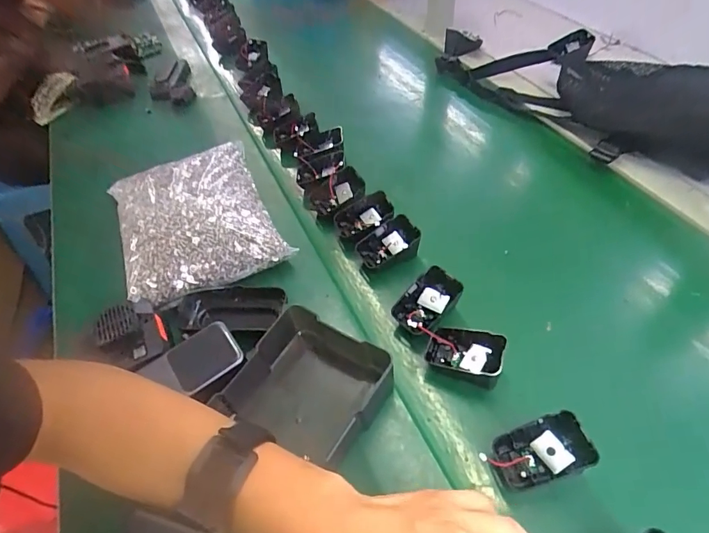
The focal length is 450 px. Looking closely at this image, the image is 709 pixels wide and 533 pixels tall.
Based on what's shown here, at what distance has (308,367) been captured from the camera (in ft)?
1.427

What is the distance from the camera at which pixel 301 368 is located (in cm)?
43.4

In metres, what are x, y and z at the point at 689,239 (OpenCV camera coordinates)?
(0.384, -0.031, 0.514)

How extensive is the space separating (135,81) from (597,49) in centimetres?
82.7

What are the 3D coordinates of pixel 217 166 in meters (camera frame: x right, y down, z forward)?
(-0.176, -0.129, 0.577)

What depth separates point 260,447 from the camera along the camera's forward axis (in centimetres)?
30.2

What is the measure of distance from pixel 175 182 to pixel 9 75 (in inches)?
23.61

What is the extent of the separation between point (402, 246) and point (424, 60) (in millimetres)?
490

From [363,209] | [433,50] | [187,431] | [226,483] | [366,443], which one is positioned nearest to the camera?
[226,483]

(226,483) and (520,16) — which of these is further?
(520,16)

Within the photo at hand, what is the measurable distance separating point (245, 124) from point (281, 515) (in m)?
0.613

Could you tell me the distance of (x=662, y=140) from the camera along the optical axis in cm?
63.3

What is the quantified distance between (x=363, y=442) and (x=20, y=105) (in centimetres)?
95.1

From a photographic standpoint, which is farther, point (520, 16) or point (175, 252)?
point (520, 16)

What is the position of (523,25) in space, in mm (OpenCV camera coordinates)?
(326, -463, 866)

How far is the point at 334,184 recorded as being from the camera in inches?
22.60

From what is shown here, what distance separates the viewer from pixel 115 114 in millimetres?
843

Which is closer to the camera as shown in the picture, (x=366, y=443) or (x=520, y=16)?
(x=366, y=443)

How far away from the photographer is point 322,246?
0.537 meters

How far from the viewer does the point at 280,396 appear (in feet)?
1.353

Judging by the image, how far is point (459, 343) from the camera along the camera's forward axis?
42.3 cm

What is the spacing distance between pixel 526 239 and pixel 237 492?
586 millimetres

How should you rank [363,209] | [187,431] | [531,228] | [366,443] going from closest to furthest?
[187,431], [366,443], [363,209], [531,228]
